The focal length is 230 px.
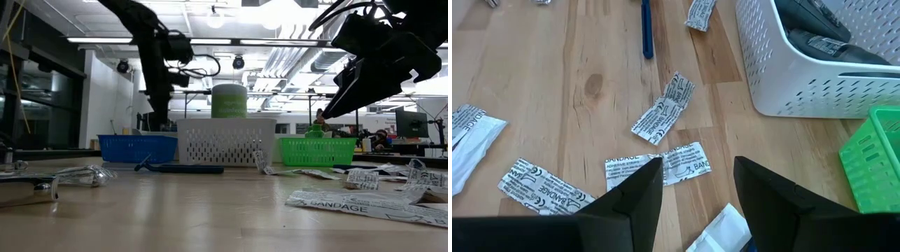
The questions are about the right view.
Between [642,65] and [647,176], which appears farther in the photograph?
[642,65]

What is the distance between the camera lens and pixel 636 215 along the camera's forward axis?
0.061 meters

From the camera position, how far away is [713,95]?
0.754 feet

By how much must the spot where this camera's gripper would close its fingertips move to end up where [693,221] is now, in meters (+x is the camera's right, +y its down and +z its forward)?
(-0.001, 0.055, 0.063)

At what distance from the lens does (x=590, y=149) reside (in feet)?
0.634

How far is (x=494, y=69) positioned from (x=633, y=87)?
14.1 cm

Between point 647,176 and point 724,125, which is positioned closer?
point 647,176

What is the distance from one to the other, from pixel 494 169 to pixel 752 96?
0.766 feet

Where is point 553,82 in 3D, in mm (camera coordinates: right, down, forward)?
(-126, -43, 223)

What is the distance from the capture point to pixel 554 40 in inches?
9.78

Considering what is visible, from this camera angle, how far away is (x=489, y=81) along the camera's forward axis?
0.714ft

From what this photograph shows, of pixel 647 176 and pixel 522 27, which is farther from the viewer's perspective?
pixel 522 27

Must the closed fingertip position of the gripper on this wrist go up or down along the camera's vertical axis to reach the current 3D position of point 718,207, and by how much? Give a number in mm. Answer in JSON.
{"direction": "down", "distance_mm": 46}

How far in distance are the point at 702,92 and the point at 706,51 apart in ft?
0.193

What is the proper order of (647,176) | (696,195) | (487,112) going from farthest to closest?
(487,112), (696,195), (647,176)

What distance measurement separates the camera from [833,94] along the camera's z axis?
17.9 cm

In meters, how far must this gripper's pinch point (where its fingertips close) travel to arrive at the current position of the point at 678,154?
0.086

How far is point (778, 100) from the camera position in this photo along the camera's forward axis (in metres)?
0.193

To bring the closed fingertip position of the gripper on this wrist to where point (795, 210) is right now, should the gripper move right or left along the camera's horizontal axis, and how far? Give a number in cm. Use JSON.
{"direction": "right", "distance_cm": 2.0}

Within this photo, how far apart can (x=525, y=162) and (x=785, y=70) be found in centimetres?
21.4

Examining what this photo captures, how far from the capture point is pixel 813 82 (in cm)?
16.2

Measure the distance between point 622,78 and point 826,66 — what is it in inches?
6.93

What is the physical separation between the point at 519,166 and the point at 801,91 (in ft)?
0.759

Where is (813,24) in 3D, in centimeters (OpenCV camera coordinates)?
(14.7, -11.2, 24.8)

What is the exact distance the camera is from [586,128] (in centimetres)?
20.2

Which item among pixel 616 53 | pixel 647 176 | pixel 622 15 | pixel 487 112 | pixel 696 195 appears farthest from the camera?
pixel 622 15

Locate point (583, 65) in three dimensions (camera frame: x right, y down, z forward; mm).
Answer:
(-101, -63, 235)
